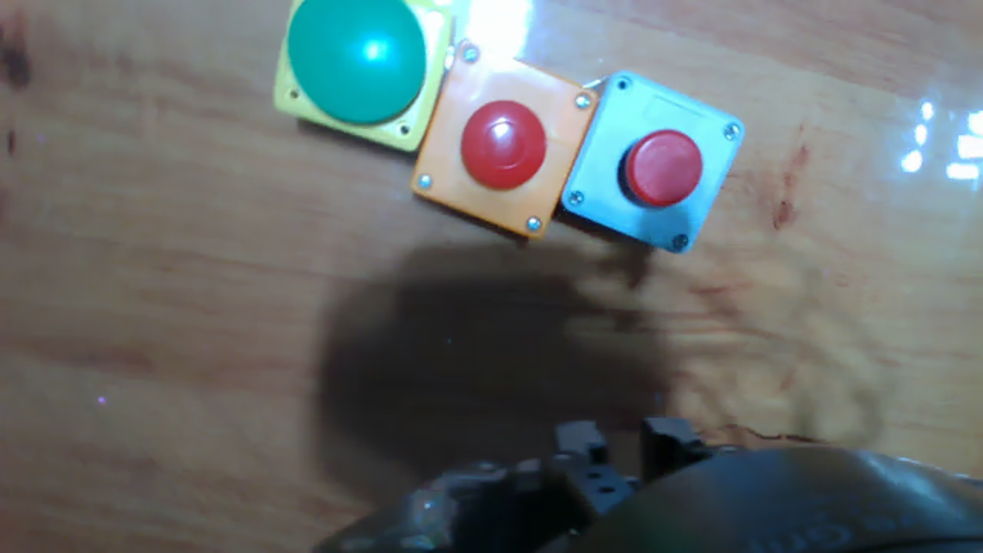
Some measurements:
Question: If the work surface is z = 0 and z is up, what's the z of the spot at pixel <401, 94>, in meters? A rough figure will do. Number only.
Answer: 0.09

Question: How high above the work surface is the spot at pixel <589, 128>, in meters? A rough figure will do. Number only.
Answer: 0.07

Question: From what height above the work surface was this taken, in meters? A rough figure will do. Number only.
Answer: 0.41

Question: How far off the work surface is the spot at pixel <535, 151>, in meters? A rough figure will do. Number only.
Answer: 0.09

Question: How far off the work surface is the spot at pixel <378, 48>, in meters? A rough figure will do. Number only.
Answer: 0.09

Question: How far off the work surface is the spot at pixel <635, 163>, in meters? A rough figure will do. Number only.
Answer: 0.09

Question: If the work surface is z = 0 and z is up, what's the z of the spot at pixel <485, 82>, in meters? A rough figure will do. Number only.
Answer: 0.06

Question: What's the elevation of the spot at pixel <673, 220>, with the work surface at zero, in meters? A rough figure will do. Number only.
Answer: 0.07

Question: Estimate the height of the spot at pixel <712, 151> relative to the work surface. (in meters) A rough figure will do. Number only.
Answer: 0.07

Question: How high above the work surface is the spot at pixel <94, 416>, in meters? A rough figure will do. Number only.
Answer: 0.00

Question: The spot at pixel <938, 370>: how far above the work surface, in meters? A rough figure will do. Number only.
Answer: 0.00

